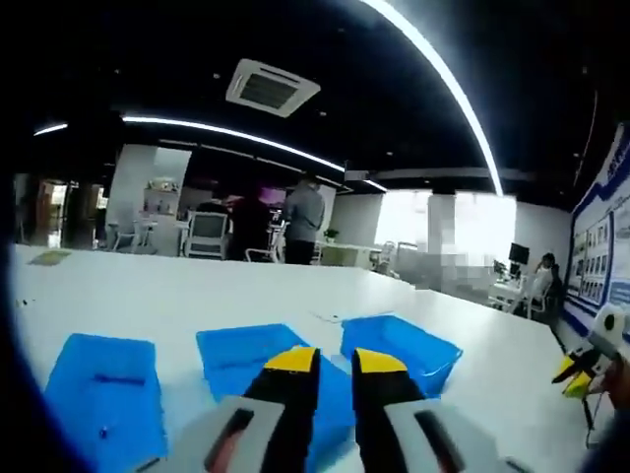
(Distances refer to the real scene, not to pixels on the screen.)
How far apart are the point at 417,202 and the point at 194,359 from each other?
16.849ft

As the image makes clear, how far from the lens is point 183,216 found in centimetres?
341.6

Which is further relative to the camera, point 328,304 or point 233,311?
point 328,304

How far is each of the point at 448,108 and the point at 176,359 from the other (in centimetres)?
290.0

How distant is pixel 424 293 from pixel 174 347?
937 mm

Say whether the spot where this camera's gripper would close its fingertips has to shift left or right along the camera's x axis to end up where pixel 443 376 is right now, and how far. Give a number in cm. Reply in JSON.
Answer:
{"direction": "right", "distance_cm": 15.5}

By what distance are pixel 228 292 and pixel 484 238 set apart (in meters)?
4.728

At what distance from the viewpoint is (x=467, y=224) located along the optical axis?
3.841 m

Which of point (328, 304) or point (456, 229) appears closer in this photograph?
point (328, 304)

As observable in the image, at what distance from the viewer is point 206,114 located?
7.258 ft

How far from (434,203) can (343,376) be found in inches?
200.15

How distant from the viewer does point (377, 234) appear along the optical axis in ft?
16.734

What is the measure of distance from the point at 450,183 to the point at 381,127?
7.831ft

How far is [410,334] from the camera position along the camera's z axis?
31.7 cm

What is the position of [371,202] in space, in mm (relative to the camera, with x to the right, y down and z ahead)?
(1098, -1389, 5171)

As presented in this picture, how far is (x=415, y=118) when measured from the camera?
2.119 m

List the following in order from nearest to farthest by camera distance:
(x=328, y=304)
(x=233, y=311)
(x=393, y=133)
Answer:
(x=233, y=311), (x=328, y=304), (x=393, y=133)

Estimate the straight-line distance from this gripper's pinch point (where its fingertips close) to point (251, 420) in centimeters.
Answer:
7.9

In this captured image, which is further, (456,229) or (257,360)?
(456,229)

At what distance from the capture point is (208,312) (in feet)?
1.152

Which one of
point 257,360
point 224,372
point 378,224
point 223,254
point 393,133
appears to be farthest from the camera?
point 378,224

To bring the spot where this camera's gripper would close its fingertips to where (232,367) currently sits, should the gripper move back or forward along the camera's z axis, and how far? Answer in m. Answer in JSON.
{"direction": "forward", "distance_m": 0.096}

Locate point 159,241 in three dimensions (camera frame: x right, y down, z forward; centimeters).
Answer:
(-227.0, -19.5, 209.8)

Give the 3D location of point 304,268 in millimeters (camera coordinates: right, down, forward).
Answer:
(-120, 60, 1013)

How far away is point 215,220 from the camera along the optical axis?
2144mm

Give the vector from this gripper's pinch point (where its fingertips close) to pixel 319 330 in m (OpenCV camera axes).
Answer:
(-0.016, 0.095, 0.264)

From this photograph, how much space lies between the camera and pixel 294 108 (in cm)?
208.9
